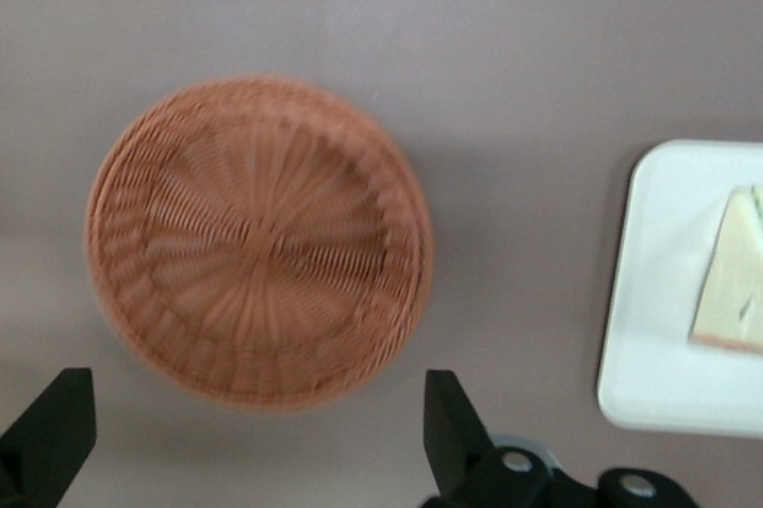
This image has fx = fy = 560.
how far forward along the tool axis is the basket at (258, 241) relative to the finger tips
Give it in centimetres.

34.8 cm

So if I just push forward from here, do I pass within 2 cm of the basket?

Nope

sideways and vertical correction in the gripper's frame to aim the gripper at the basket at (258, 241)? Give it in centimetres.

Left: 2.8 cm / down: 4.6 cm

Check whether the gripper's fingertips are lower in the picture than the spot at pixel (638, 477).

Nope

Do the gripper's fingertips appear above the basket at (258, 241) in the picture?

Nope

